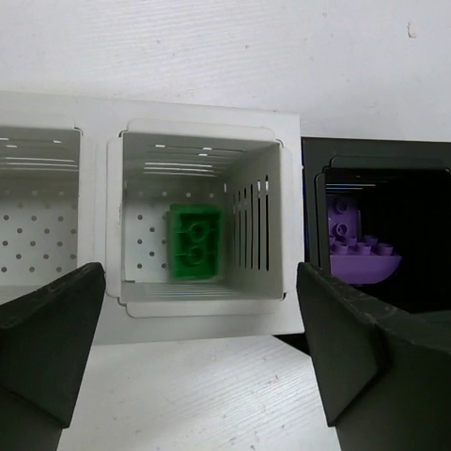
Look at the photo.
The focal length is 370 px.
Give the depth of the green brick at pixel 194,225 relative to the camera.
24.7 cm
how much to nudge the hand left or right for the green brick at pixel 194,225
Left: 0.6 cm
